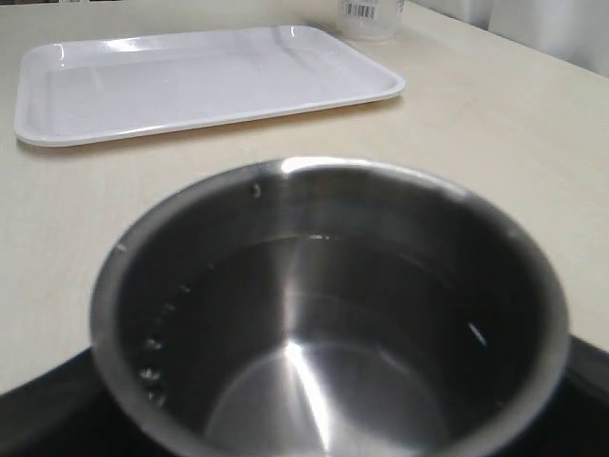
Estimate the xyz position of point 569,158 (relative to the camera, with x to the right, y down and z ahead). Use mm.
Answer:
(162, -31, 289)

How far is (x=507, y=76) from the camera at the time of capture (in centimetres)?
41.5

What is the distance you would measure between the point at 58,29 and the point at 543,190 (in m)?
0.468

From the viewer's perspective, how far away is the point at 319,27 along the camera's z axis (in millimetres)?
535

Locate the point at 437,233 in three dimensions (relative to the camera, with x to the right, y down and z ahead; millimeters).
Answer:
(31, 6, 109)

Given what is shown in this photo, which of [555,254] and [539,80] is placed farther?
[539,80]

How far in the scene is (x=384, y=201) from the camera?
0.368ft

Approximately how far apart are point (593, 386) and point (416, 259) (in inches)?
2.05

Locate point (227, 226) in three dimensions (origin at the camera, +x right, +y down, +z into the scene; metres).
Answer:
(-0.018, 0.004, 0.110)

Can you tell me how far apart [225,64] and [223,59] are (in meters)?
0.012

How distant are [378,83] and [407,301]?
28.8cm

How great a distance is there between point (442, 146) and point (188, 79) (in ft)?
0.672

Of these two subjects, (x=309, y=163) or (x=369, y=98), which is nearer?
(x=309, y=163)

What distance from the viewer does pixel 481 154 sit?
0.945 feet

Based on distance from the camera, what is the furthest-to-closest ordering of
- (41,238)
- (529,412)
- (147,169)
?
(147,169) > (41,238) > (529,412)

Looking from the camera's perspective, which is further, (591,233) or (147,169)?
(147,169)

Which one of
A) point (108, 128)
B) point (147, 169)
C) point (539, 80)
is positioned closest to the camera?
point (147, 169)

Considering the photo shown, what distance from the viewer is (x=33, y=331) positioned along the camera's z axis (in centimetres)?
16.3

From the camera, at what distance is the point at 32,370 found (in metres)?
0.150

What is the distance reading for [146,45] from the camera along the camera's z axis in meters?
0.422

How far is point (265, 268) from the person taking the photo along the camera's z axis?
0.121m

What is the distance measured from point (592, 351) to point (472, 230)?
3.5 cm

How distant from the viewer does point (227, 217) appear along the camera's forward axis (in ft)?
0.356
